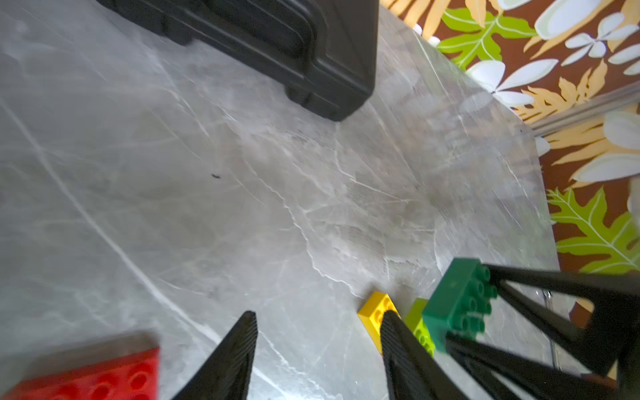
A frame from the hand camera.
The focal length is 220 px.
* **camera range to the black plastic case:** 18.9 cm.
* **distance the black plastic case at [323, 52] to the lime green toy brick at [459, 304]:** 20.5 cm.
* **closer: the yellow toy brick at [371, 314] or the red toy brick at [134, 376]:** The red toy brick.
